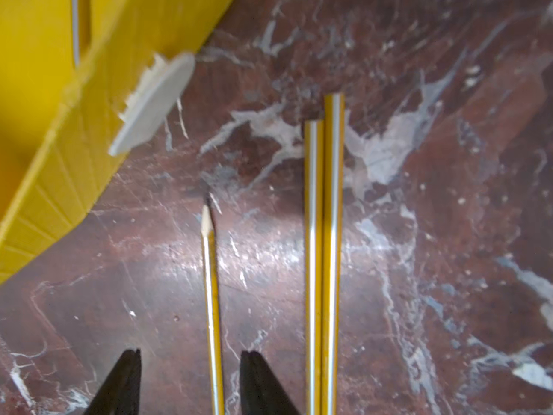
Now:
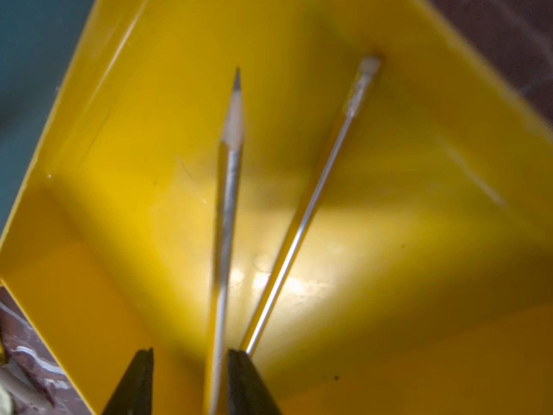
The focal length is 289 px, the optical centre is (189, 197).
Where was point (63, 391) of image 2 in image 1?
out of view
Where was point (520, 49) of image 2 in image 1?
out of view
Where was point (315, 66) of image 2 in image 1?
out of view
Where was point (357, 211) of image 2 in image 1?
out of view
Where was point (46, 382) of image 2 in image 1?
out of view
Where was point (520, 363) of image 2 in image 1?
out of view
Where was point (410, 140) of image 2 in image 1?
out of view
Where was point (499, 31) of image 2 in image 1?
out of view
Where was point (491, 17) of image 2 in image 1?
out of view
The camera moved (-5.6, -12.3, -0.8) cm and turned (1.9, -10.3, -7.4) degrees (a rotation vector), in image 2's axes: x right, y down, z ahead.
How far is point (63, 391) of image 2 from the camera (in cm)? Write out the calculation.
In image 1: out of view, so can't triangulate
Depth ~ 27.8 cm
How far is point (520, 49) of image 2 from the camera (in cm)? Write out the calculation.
In image 1: out of view, so can't triangulate
Depth ~ 8.9 cm
